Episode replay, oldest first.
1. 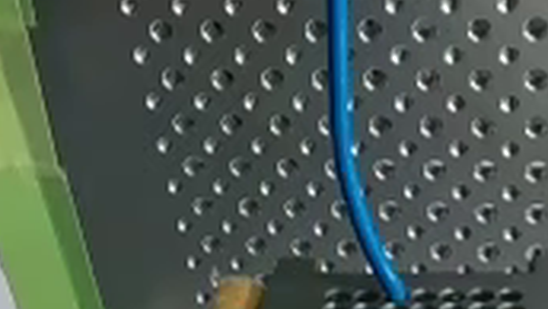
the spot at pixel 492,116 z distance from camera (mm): 352
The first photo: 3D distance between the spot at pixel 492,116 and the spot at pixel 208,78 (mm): 110
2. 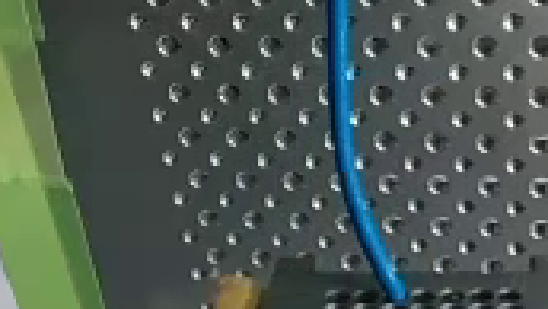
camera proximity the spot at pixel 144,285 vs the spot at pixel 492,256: spot at pixel 492,256
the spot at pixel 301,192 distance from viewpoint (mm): 392
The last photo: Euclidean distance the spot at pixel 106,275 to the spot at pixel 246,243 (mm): 72
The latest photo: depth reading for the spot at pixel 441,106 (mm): 355
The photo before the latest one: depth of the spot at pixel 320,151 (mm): 380
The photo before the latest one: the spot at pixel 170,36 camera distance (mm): 373
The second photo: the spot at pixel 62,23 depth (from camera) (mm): 381
